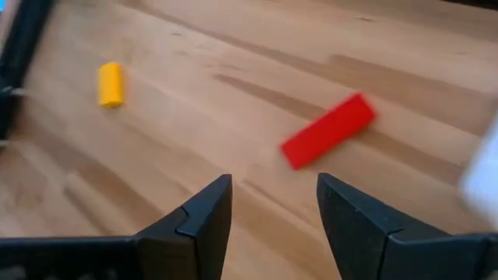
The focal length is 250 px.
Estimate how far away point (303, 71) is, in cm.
26.1
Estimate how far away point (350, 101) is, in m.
0.227
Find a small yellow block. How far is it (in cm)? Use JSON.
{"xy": [110, 72], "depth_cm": 35.8}
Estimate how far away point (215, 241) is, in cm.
7.6
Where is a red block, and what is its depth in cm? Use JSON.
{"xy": [350, 117], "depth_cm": 22.7}
